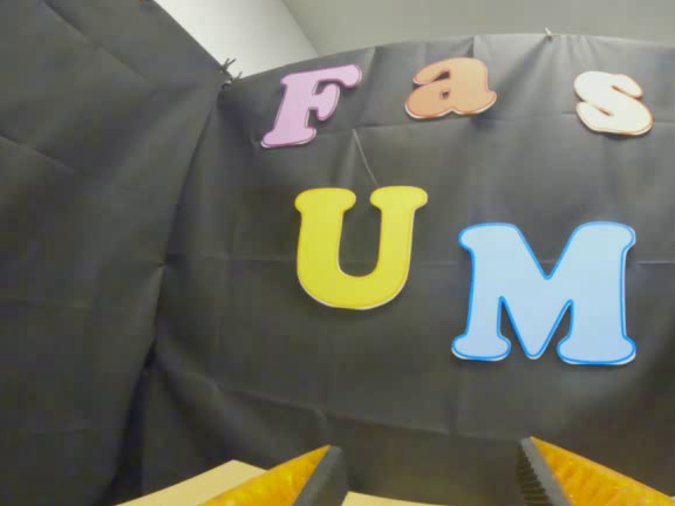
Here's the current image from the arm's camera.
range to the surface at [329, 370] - 607 mm.
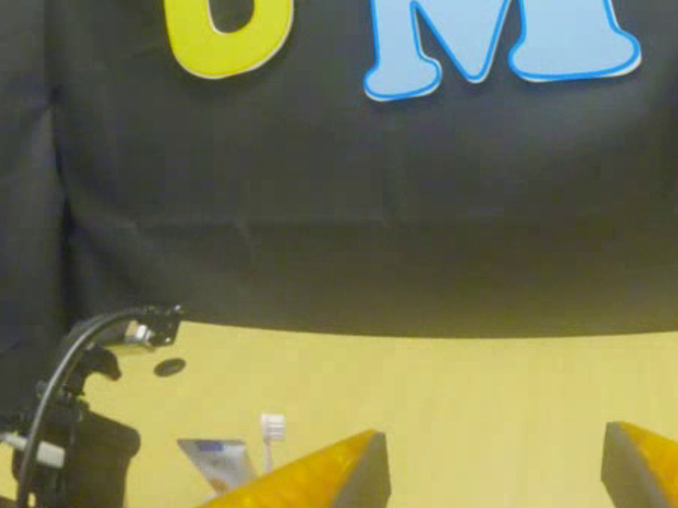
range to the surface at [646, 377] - 490 mm.
